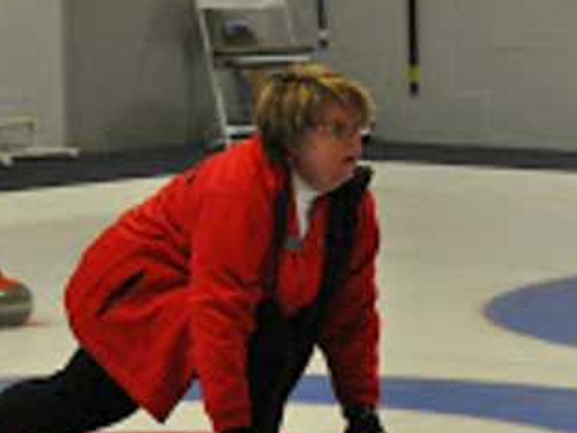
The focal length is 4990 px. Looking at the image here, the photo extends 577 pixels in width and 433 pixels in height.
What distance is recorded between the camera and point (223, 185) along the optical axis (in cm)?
881

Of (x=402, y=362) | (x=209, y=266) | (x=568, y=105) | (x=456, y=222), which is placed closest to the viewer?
(x=209, y=266)

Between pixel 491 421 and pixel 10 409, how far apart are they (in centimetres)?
180

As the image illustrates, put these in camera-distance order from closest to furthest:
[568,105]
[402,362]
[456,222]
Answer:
[402,362], [456,222], [568,105]

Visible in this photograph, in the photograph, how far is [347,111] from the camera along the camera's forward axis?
8.77 metres

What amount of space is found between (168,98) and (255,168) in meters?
16.5

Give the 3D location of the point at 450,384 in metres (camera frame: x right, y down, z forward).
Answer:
(0.40, 0.41, 12.17)

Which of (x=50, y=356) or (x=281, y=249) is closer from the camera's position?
(x=281, y=249)

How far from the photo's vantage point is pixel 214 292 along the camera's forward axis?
8680 mm

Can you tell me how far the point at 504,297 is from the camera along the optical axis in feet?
50.4

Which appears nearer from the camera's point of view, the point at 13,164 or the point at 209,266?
the point at 209,266

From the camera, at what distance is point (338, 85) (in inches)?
346

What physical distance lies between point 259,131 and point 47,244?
9989 mm

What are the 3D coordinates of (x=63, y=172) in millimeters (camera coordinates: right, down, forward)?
(-997, -196, 22101)

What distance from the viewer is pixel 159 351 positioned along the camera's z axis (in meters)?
9.07

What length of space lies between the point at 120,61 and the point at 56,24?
33.2 inches

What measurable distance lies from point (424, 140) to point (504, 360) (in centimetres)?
1203

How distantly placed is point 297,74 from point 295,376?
58 centimetres

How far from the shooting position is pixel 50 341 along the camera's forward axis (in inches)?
542

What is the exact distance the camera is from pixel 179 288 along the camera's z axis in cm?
913

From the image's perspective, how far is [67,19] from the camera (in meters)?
24.1

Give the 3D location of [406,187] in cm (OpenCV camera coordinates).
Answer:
(54, -13, 2276)

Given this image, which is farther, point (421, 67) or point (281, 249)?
point (421, 67)
